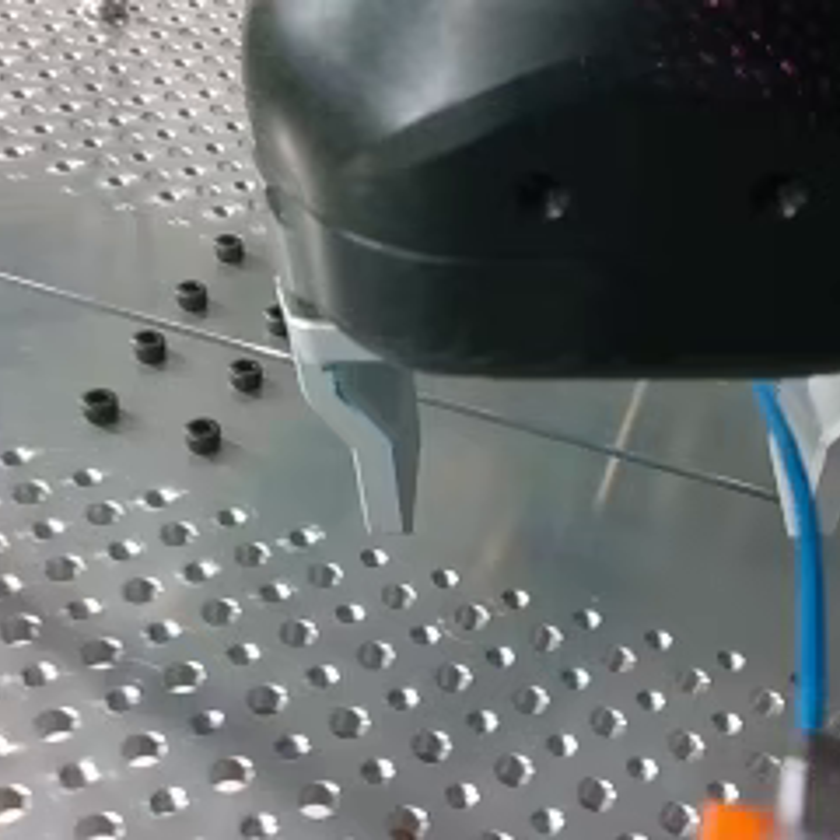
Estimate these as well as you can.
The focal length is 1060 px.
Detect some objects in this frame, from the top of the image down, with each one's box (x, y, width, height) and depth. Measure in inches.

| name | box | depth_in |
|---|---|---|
| black screw | [214, 234, 31, 32] | 14.5 |
| black screw | [175, 280, 35, 35] | 13.6 |
| black screw | [133, 329, 35, 35] | 12.7 |
| black screw | [231, 357, 31, 39] | 12.7 |
| black screw | [80, 388, 39, 39] | 11.8 |
| black screw | [186, 416, 38, 39] | 11.8 |

